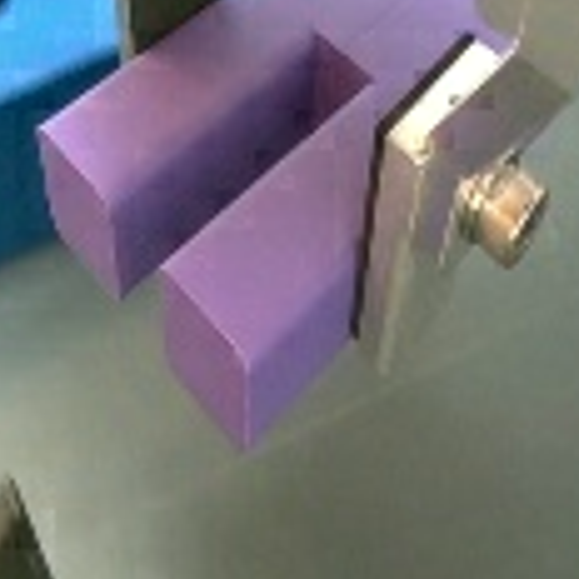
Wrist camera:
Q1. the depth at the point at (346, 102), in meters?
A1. 0.148 m.

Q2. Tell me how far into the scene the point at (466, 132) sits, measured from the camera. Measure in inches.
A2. Estimated at 4.2 in.

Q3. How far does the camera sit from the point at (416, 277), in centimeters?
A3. Roughly 11.7 cm from the viewpoint.

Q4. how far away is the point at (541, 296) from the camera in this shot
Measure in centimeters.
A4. Depth: 26.3 cm.

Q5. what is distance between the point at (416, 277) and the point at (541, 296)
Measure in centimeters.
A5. Estimated: 16.0 cm.

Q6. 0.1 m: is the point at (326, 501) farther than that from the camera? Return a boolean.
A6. True

